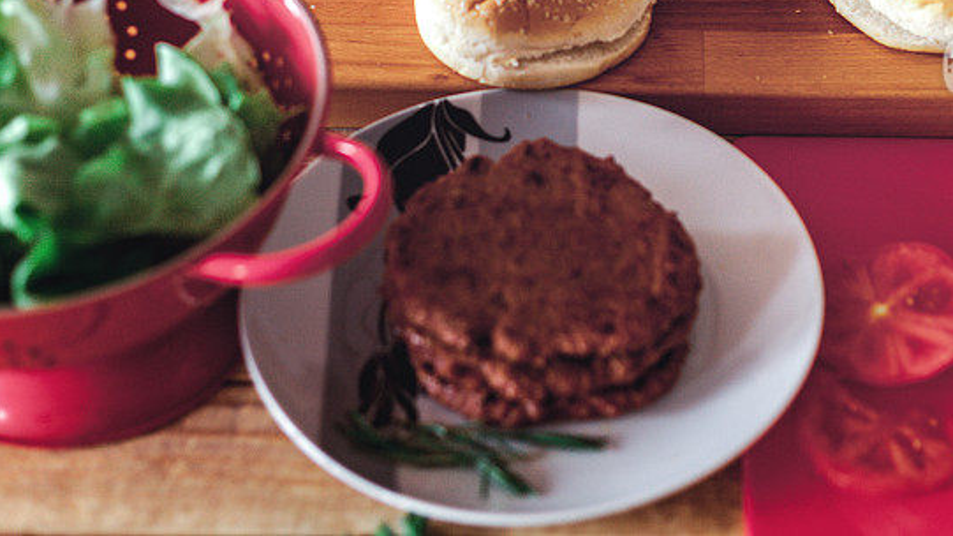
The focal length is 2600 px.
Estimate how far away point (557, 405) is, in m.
0.922
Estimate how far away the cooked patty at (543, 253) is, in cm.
92.6
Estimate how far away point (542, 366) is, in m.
0.913
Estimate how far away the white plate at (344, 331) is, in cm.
94.9
